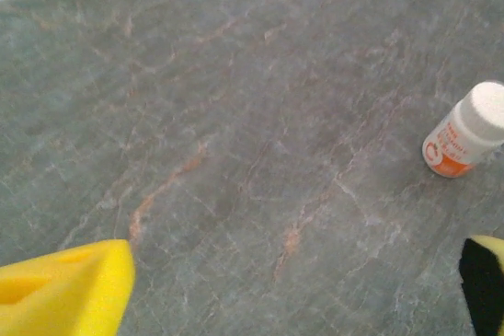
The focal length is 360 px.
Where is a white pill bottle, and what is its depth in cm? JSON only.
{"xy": [491, 112], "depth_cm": 24.8}
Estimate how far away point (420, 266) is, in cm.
26.9
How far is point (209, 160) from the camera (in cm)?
29.3
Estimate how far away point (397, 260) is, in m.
0.269
